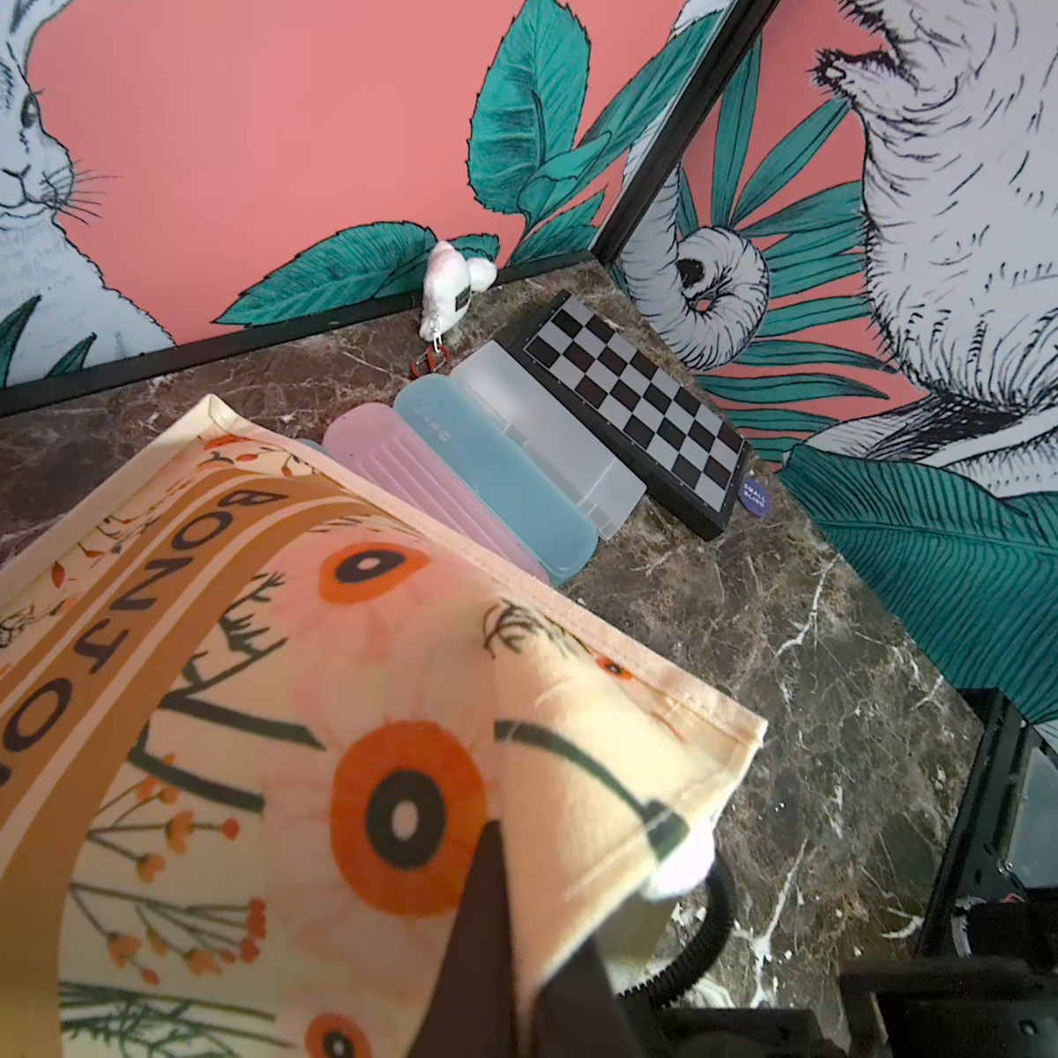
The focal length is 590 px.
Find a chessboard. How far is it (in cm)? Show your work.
Location: (651, 420)
Edge pixels: (544, 313), (733, 502)
Apparent span = √((733 − 544)² + (502 − 313)²) = 267 px
Actual span ≈ 28.0 cm
Distance from the camera = focal length × actual span / apparent span = 590 × 28.0 / 267 = 61.9 cm
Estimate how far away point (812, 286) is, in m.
0.701
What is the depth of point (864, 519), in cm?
75.7
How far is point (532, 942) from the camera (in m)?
0.070
